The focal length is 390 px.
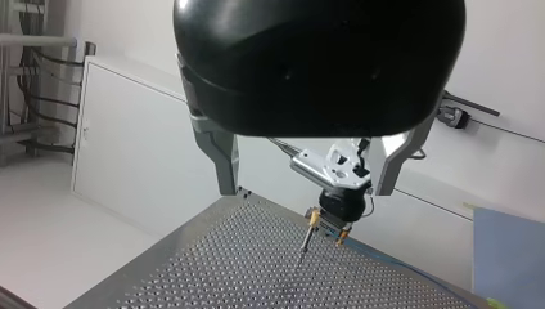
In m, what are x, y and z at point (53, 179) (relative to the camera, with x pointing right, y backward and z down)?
(-1.169, -2.051, 0.067)

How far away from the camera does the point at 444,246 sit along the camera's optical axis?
1430 millimetres

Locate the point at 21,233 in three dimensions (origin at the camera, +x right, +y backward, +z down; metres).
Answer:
(-1.061, -1.624, 0.277)

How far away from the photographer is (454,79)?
147.7 cm

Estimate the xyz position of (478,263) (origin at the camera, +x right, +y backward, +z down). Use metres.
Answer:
(0.579, -1.125, 0.277)

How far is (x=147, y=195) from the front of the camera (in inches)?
71.39

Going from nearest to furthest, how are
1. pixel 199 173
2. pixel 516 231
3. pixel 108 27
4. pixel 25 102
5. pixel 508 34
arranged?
pixel 516 231
pixel 508 34
pixel 199 173
pixel 108 27
pixel 25 102

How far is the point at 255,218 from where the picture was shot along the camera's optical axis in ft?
3.18

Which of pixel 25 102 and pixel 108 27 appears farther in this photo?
pixel 25 102

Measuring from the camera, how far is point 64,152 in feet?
7.12

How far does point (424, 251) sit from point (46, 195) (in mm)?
1740

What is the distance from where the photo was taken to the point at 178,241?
79.3cm

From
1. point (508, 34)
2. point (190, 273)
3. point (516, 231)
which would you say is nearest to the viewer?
point (190, 273)

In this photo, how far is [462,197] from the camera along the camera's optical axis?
1526 mm

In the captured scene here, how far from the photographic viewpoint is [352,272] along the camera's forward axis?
88.6 cm

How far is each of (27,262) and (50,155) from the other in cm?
89.1

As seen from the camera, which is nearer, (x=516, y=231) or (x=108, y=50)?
(x=516, y=231)

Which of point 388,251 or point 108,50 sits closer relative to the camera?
point 388,251

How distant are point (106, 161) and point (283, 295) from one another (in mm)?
1388

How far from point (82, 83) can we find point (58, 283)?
857 mm

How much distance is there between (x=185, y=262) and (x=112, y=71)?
1.22 meters

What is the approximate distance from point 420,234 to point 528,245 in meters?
0.34

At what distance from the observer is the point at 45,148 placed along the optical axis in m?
2.13
